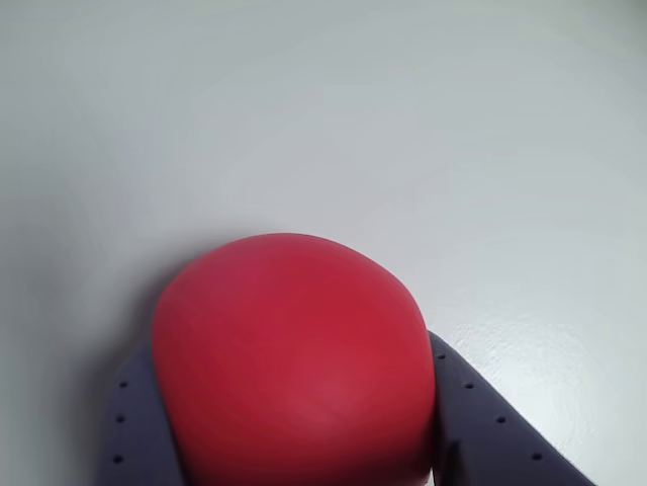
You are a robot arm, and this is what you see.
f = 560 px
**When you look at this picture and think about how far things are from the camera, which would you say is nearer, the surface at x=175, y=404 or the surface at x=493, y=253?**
The surface at x=175, y=404

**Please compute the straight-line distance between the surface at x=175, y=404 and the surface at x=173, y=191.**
3.4 inches

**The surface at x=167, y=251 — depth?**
6.2 inches

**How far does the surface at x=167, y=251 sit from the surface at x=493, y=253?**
3.8 inches

